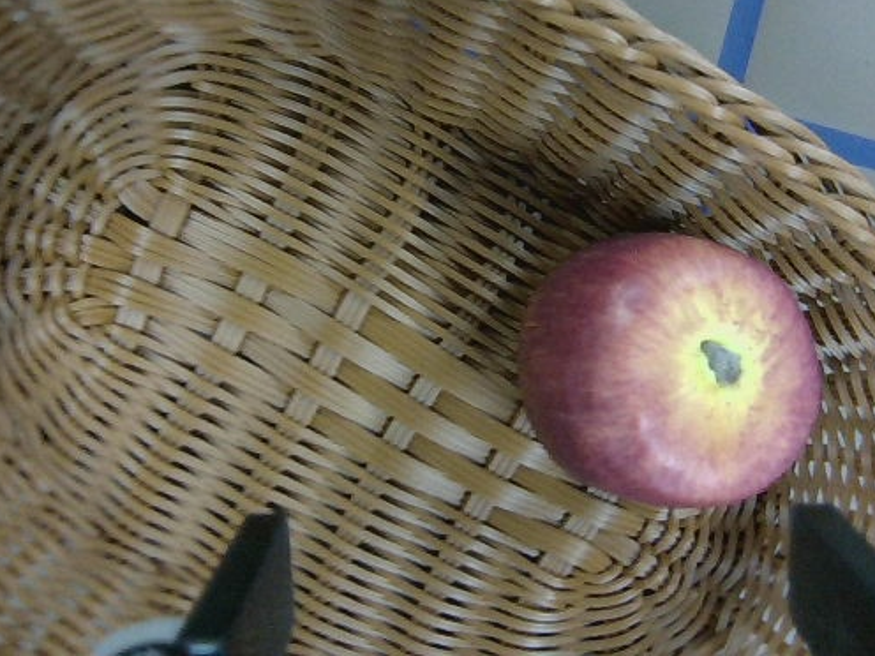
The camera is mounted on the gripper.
Which direction along each gripper axis, and how far, to get the fingertips on the apple, in mm? Format: JSON Count right and down and forward as positive.

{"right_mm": 36, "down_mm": -19, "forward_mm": 43}

What's the left/right, up/down, in/out move that gets the jaws onto the basket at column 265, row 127, in mm? Format: JSON Use signs: + is right and down and forward.

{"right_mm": -77, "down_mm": -82, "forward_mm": 100}

